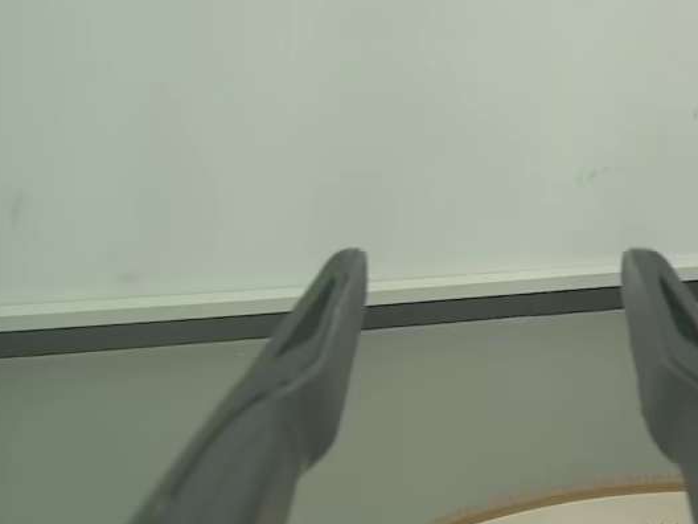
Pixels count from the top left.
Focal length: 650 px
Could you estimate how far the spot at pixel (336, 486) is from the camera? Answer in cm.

About 61.7cm.

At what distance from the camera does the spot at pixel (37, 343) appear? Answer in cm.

About 75.5cm.

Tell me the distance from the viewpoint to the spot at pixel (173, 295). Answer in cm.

About 73.1cm.

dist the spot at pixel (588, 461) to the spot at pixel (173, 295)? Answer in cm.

About 46.5cm.

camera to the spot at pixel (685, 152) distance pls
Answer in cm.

About 62.5cm.

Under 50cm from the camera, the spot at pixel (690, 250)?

No.

